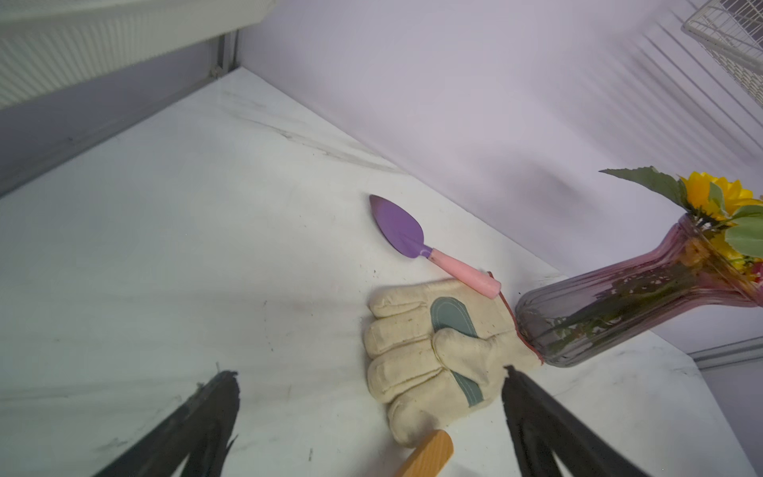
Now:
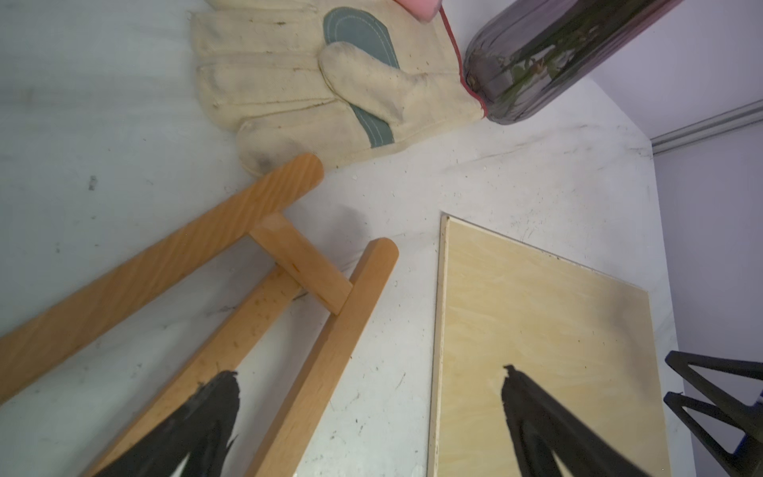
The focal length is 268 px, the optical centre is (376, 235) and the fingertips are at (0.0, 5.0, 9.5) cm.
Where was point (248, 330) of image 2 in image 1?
out of view
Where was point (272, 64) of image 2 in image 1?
[409, 353]
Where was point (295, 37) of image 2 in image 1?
[417, 327]
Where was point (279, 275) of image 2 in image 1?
out of view
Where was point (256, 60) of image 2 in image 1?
[401, 352]
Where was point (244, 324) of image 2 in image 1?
out of view
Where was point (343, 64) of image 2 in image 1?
[448, 346]
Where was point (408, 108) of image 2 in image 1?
[490, 370]
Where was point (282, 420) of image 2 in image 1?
out of view
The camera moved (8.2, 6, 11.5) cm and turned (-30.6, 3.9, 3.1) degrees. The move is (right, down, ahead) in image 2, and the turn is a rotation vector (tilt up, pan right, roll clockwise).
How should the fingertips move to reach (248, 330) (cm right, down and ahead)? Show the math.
Same point in image 1: out of view, so can't triangulate
Depth by eye ≈ 14.5 cm
Right of the camera ≈ -6.9 cm
Down from the camera ≈ 4.8 cm
From the fingertips = (right, down, depth) − fingertips = (-6.9, 4.8, 14.5) − (0.0, 5.0, 9.5) = (-6.9, -0.2, 5.0) cm
If I closed now, would that point be between the fingertips? no
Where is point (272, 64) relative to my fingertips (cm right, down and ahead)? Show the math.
Same point in image 1: (409, 353)
Lens distortion: small, but non-square pixels can throw off triangulation
Depth by eye ≈ 17.4 cm
Right of the camera ≈ -6.7 cm
Down from the camera ≈ -10.4 cm
From the fingertips = (right, down, depth) − fingertips = (-6.7, -10.4, 17.4) − (0.0, 5.0, 9.5) = (-6.7, -15.4, 7.9) cm
If I closed now, would that point be between the fingertips? no
